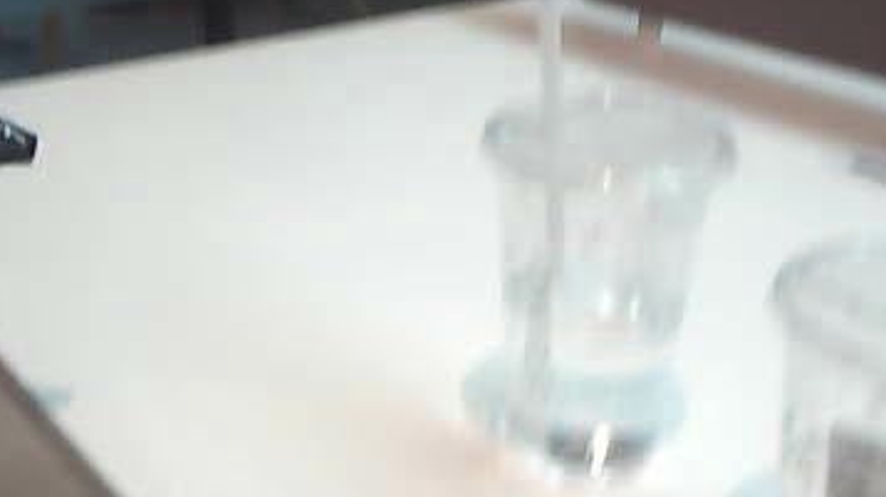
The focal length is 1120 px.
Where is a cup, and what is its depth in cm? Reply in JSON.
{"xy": [610, 176], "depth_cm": 39.3}
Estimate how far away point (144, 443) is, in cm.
49.2
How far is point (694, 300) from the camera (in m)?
0.616
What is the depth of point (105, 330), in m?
0.576
